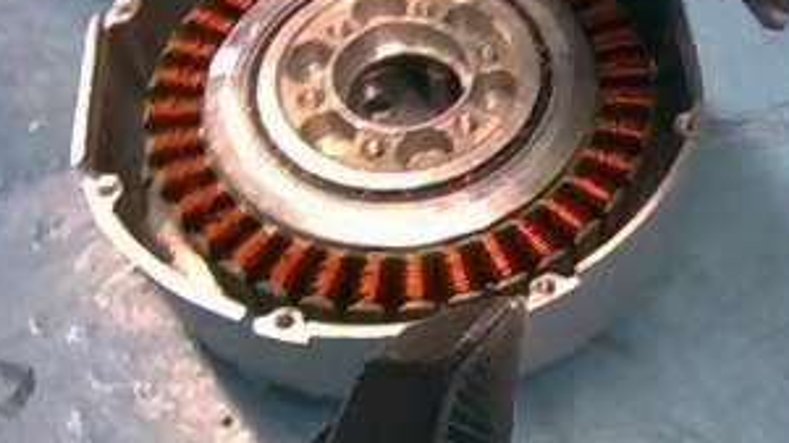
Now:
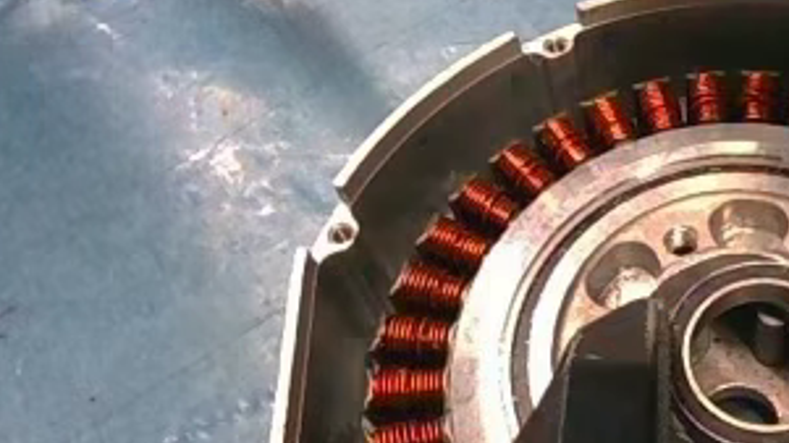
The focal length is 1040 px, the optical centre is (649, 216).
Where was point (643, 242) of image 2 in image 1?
[343, 17]
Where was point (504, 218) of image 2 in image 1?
[244, 6]
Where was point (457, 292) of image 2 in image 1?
[209, 52]
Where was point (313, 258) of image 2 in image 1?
[103, 26]
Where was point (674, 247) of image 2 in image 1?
[368, 24]
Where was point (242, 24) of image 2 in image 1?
out of view
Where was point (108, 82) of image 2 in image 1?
out of view
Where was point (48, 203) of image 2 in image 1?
out of view
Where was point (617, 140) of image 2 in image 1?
out of view
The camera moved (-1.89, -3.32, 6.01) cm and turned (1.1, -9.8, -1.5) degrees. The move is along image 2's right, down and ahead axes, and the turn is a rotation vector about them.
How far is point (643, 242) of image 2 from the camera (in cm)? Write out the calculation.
Match in image 1: (343, 17)
Lens distortion: small
With the camera's turn undone = (343, 17) rotated by (-1.1, 9.8, 1.5) degrees = (534, 39)
Disparity in y = 39 − 242 = -203 px
Pixels from centre = 39 − 216 = -177 px
Depth = (focal length × move down − pixels from centre × move ahead) / disparity = (1040 × (-3.32) − (-177) × 6.01) / (-203) = (-3452.8 − (-1063.77)) / (-203) = -2389.03 / (-203) = 11.8 cm
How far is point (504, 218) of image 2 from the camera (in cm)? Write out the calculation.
Match in image 1: (244, 6)
Lens distortion: small
With the camera's turn undone = (244, 6) rotated by (-1.1, 9.8, 1.5) degrees = (444, 29)
Disparity in y = 29 − 218 = -189 px
Pixels from centre = 29 − 216 = -187 px
Depth = (focal length × move down − pixels from centre × move ahead) / disparity = (1040 × (-3.32) − (-187) × 6.01) / (-189) = (-3452.8 − (-1123.87)) / (-189) = -2328.93 / (-189) = 12.3 cm
